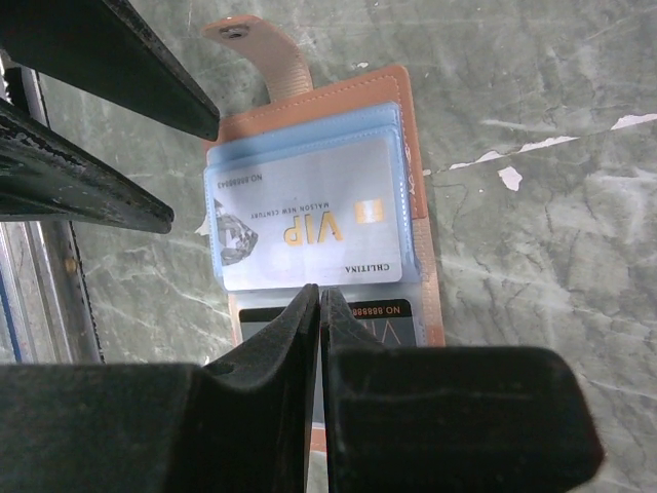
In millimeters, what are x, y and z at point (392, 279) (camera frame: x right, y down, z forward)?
(22, 14, 156)

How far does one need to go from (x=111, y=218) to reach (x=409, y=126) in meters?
0.11

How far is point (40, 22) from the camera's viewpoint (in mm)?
111

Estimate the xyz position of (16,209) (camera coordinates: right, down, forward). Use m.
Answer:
(-0.091, -0.010, 0.114)

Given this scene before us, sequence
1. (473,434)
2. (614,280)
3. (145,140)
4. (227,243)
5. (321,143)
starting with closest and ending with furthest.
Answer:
(473,434)
(614,280)
(321,143)
(227,243)
(145,140)

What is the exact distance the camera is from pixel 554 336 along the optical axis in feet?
0.47

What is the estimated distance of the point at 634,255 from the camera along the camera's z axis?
0.13 meters

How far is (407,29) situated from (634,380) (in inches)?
5.88

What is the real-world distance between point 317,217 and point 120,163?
0.14m

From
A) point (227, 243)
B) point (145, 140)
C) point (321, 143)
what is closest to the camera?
point (321, 143)

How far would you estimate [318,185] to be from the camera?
6.41 inches

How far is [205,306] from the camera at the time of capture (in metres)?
0.21

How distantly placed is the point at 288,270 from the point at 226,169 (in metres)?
0.06

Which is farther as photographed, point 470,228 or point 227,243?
point 227,243

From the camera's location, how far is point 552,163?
0.14m

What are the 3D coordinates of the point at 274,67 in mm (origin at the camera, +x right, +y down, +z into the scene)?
(-26, -75, 171)

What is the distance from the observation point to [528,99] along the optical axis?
13.9cm

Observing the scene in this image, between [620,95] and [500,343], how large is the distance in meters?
0.09

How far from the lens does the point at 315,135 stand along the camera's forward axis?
163mm

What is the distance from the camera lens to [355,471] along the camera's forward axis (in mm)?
36

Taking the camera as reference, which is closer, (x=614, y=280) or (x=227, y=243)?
(x=614, y=280)

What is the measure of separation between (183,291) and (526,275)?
0.17 meters
